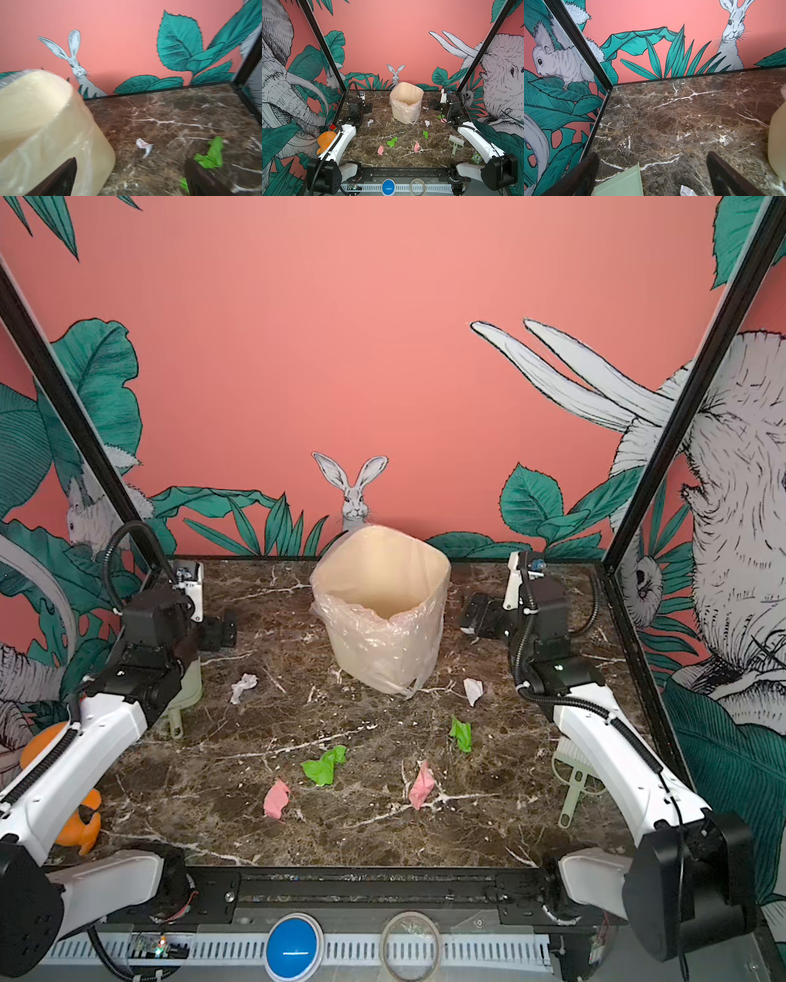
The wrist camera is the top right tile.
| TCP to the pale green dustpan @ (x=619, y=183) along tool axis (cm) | 9.5 |
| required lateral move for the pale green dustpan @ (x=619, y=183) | left |
